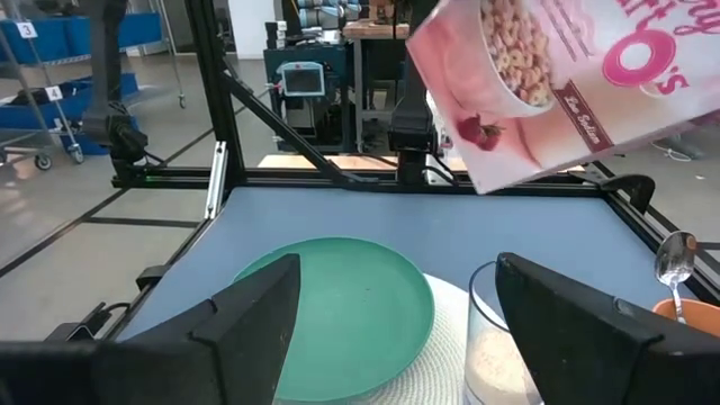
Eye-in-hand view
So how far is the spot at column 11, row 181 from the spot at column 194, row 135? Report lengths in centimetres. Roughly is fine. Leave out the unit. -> 142
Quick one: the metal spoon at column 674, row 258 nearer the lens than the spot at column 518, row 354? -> No
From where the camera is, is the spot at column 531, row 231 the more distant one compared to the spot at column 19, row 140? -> No
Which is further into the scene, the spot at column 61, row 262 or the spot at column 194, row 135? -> spot at column 194, row 135
